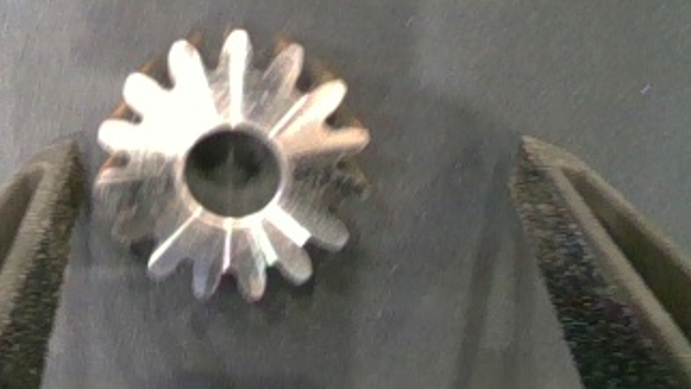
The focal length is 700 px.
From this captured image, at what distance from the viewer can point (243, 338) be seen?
0.463ft

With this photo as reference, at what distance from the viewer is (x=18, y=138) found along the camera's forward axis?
0.121m

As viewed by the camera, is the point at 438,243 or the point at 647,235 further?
the point at 438,243

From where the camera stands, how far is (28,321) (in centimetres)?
8.5

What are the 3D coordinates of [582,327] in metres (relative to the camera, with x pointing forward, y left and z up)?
(0.104, -0.032, -0.019)

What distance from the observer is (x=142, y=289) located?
0.134 metres

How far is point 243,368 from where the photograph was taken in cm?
14.3

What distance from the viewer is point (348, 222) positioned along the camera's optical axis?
0.448ft

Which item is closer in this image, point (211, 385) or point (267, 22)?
point (267, 22)

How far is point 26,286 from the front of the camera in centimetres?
8.5

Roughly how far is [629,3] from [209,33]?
7.5cm

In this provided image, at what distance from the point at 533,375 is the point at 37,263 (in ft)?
0.351

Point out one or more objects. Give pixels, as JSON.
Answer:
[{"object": "smaller gear", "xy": [232, 164]}]

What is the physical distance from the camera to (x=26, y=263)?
0.086 meters

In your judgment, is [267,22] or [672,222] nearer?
[267,22]

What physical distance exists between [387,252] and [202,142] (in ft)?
0.149

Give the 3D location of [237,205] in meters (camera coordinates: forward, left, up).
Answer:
(0.118, 0.019, -0.002)

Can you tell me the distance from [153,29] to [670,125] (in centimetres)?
9.8
